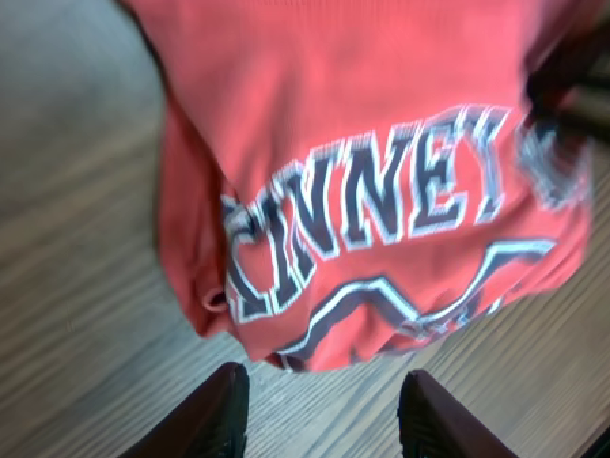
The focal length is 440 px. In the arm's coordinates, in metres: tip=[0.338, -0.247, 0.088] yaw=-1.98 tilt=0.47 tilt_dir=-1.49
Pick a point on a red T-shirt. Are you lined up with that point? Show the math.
Red T-shirt: pixel (375, 203)
Going straight down, the gripper lands at: (264, 306)
Error right in the picture ≈ 0.040 m
Error up in the picture ≈ 0.029 m
Picture right, in the arm's axes = (cos(yaw), sin(yaw)) = (cos(-1.98), sin(-1.98)) = (-0.398, -0.917)
Picture up, in the arm's axes = (-sin(yaw), cos(yaw)) = (0.917, -0.398)
Move = error right * picture right + error up * picture up = 0.040 * (-0.398, -0.917) + 0.029 * (0.917, -0.398) = (0.011, -0.048) m
Goal = tip + move = (0.338, -0.247) + (0.011, -0.048) = (0.349, -0.295) m
Distance to move = sqrt(0.011^2 + (-0.048)^2) = 0.049 m
Lined up (within 0.02 m)? 0.049 >= 0.02, so no
